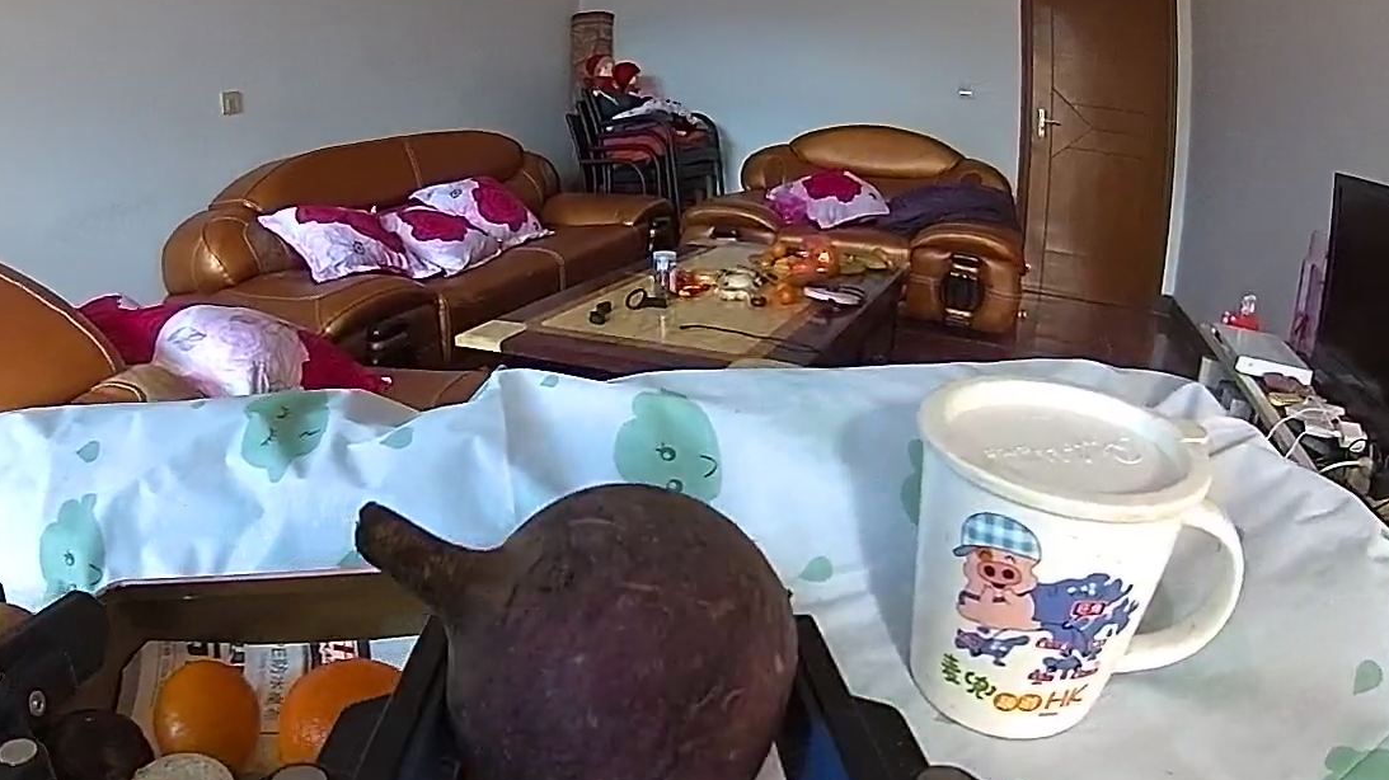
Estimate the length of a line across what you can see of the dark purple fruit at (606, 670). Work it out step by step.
Physical span ≈ 4.0 cm
Edges: (449, 683), (796, 656)
Apparent span = √((796 - 449)² + (683 - 656)²) = 348 px
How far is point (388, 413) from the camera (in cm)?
35.6
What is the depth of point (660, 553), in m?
0.085
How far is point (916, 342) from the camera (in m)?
2.955
